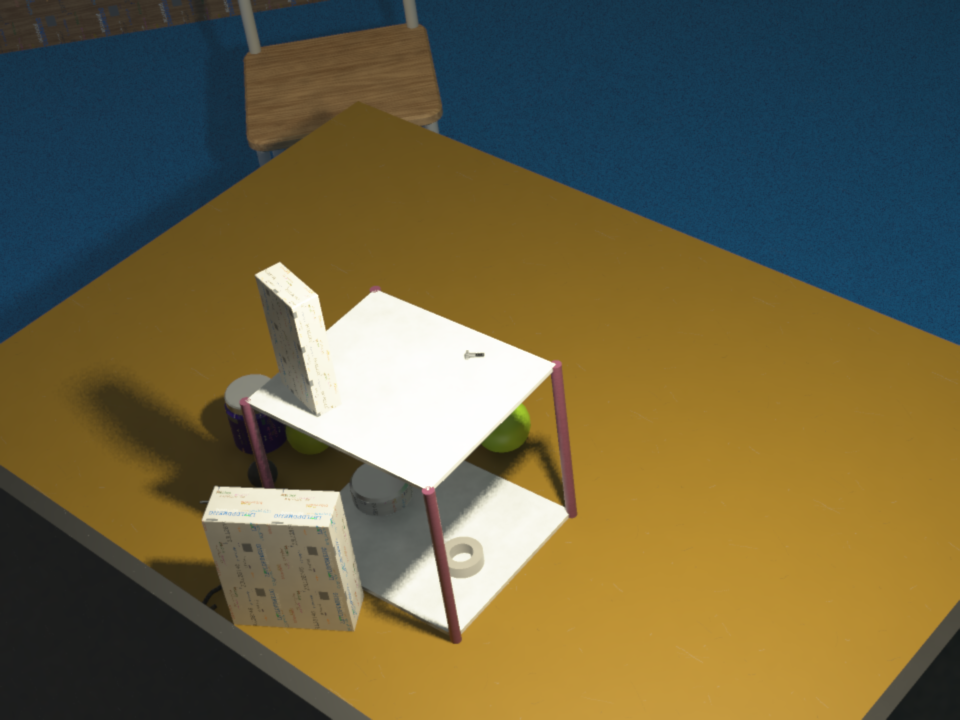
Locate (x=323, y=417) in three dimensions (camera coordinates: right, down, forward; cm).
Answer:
(-19.4, 7.1, 210.6)

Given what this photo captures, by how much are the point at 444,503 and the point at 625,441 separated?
0.28 metres

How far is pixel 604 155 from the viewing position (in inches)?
171.86

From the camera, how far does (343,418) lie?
6.893ft

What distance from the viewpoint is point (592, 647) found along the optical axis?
2.14 m

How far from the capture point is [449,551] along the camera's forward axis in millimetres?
2250

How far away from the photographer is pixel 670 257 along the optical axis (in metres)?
2.71

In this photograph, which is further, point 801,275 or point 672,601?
point 801,275

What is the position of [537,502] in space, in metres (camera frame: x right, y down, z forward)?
(0.079, 0.195, 2.326)

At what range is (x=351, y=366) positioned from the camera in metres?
2.17

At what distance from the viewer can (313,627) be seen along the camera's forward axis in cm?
220.7

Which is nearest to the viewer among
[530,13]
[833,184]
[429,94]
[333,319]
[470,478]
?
[470,478]

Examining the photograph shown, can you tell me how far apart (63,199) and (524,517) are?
100.45 inches

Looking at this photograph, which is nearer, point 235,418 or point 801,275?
point 235,418

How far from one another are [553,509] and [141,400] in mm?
690

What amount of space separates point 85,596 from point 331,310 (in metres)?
1.06

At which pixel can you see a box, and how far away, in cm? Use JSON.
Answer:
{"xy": [284, 557], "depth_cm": 212.1}

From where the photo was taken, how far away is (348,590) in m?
2.17
